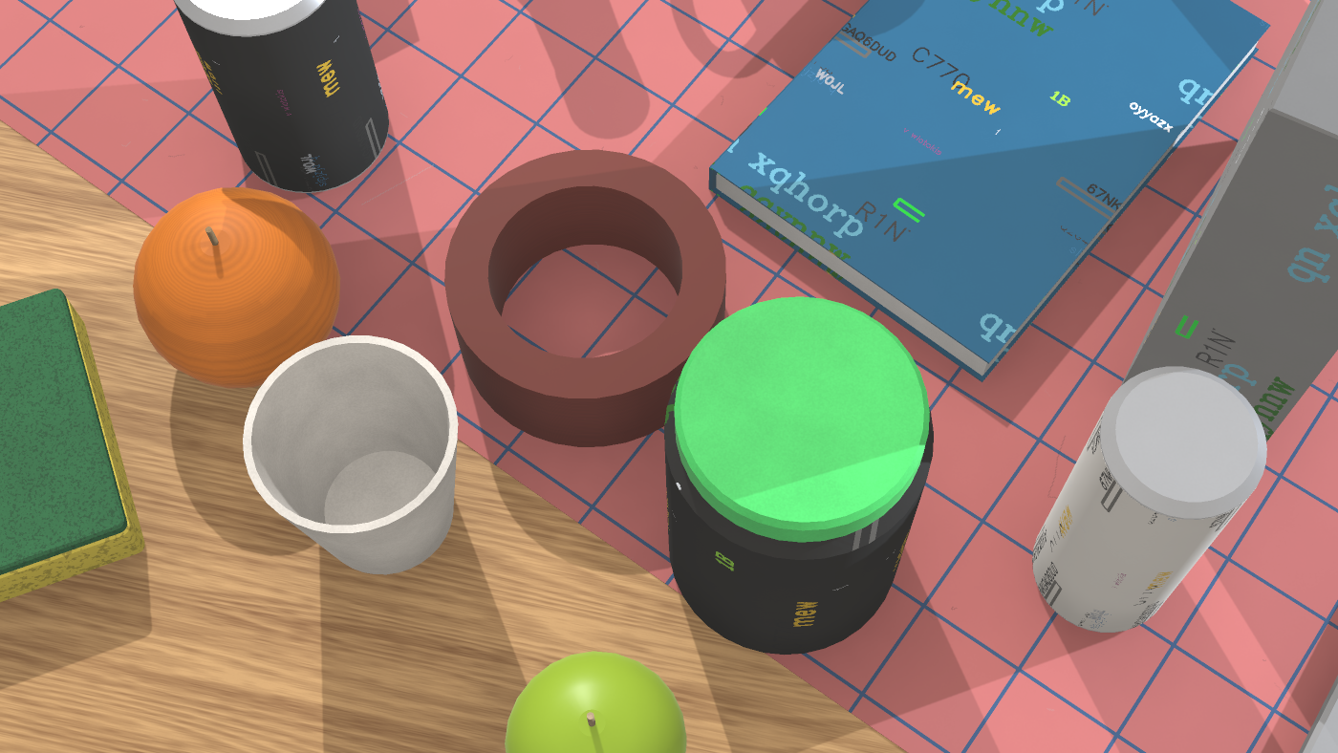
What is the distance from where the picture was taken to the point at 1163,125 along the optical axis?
74.7cm

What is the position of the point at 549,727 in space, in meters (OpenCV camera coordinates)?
(-0.041, 0.120, 0.605)

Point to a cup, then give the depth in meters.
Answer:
[357,450], 0.701 meters

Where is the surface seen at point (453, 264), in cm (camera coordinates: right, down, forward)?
(-8.4, -4.4, 69.1)

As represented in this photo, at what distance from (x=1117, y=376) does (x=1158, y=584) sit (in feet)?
0.411

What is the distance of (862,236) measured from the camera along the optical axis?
0.727 meters

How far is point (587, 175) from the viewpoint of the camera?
0.707 m

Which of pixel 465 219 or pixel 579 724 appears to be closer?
pixel 579 724

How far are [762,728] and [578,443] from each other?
0.134 meters

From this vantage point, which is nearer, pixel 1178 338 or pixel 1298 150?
pixel 1298 150

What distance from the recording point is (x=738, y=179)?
2.424ft

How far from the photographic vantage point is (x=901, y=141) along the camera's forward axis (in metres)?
0.745

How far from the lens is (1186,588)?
68.2 centimetres

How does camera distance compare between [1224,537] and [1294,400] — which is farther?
[1224,537]

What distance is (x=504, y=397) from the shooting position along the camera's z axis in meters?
0.690

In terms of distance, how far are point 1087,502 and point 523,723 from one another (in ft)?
0.680

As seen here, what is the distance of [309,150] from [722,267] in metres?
0.180

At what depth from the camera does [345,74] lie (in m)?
0.701

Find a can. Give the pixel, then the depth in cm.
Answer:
(1148, 497), 55.7 cm
